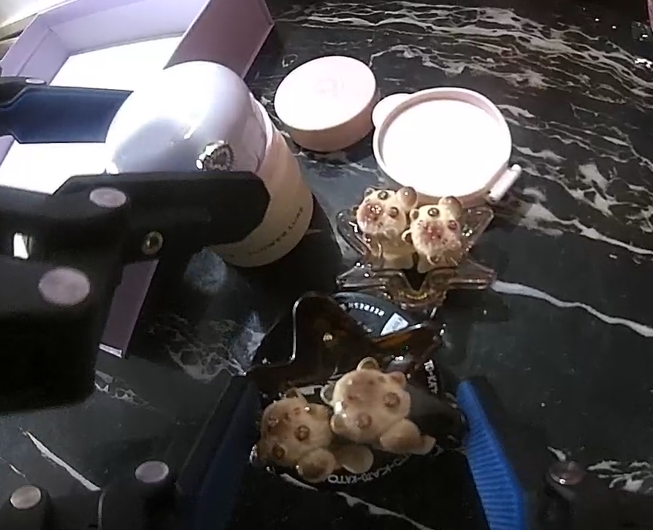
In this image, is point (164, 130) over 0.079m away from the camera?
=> yes
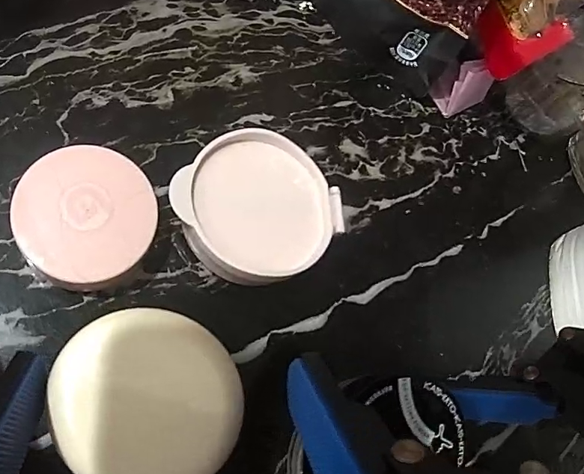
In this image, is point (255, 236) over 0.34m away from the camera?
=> no
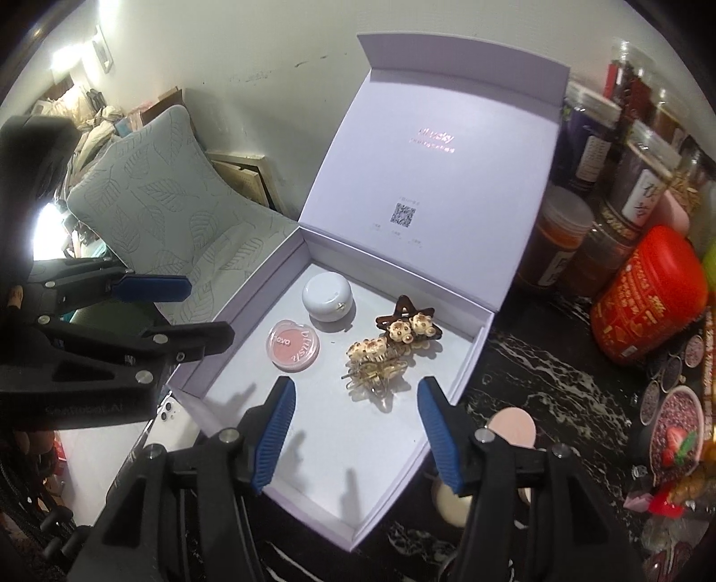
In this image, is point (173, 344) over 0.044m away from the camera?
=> yes
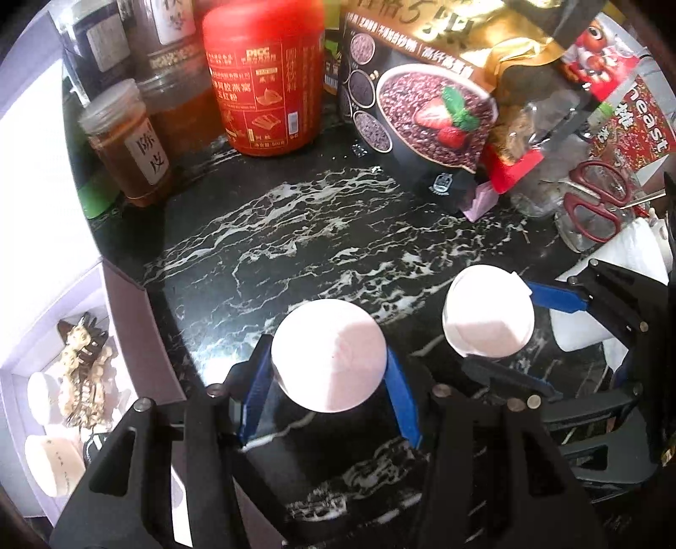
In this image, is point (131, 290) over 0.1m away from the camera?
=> yes
